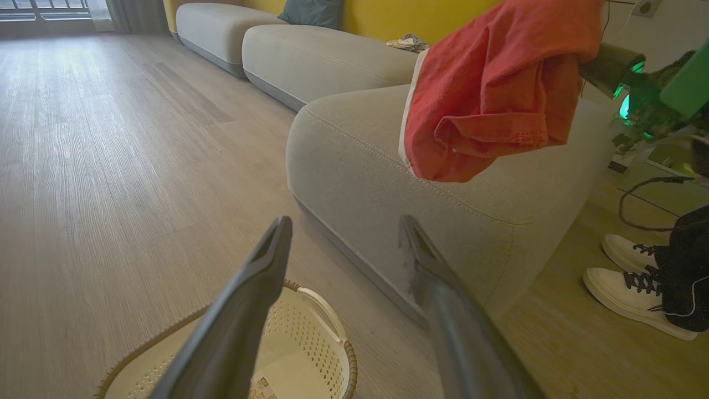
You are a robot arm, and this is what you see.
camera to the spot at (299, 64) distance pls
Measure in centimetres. I'd estimate 116 centimetres.
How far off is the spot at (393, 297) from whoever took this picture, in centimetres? Its depth is about 55 centimetres.
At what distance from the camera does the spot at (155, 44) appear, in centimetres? The depth is 217 centimetres.
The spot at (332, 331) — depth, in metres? Maybe 0.41 metres.
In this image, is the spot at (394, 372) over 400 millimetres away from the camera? yes
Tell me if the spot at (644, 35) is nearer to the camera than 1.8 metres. yes
